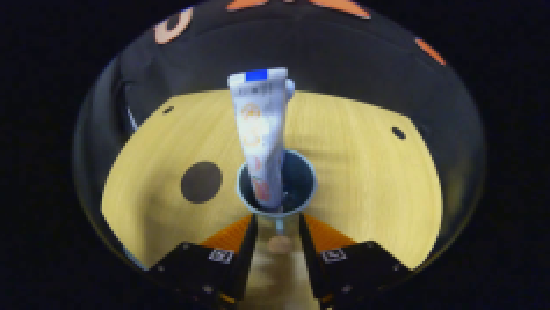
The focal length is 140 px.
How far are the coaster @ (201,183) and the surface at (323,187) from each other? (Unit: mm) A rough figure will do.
215
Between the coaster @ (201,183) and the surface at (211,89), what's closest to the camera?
coaster @ (201,183)
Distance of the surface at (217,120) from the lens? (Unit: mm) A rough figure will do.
341
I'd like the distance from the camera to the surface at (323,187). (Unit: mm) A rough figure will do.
211
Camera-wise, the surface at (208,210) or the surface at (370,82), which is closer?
surface at (208,210)
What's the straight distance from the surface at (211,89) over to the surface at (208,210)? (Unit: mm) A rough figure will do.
486
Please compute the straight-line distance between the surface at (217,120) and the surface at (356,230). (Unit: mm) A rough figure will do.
412
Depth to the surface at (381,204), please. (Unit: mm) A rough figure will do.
176
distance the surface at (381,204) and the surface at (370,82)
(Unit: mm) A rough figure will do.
354
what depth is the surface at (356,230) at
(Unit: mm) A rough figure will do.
157
